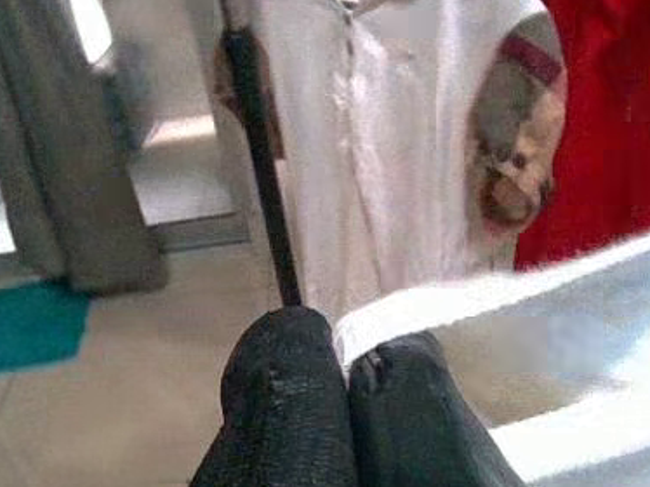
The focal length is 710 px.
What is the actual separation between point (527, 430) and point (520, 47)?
1.521 ft

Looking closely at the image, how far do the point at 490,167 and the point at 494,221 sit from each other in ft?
0.18

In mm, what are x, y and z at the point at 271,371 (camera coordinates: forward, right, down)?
(72, -5, 13)

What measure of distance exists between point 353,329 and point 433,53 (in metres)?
0.50

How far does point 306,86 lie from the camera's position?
2.137 feet

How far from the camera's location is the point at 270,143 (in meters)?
0.63

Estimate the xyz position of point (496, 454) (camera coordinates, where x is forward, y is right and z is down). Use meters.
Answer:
(0.068, 0.016, 0.020)

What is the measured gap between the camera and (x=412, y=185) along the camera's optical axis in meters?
0.62

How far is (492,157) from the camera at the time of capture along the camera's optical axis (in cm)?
54.5

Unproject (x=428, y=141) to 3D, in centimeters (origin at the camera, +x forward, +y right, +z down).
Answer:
(58.8, 8.3, -8.2)

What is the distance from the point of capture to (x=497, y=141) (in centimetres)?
53.6

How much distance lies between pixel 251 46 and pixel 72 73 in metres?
0.73

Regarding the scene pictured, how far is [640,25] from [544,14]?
5.61 inches

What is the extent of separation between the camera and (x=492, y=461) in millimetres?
65

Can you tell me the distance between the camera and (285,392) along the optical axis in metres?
0.07

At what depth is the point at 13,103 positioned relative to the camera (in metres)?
1.22

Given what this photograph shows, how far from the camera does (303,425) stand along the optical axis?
0.07 m

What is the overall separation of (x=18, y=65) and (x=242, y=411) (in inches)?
50.11
